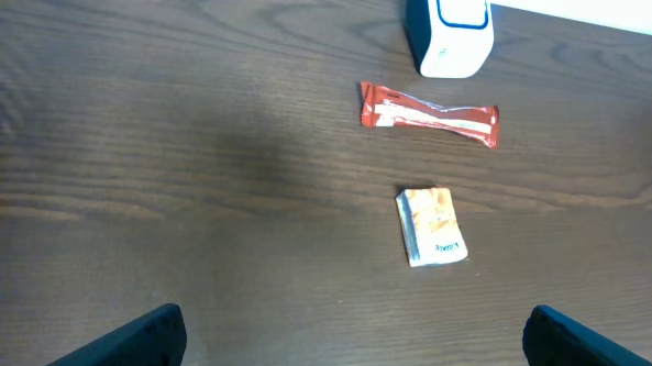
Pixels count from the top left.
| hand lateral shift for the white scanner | 4.1 in right. |
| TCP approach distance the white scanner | 14.9 in. |
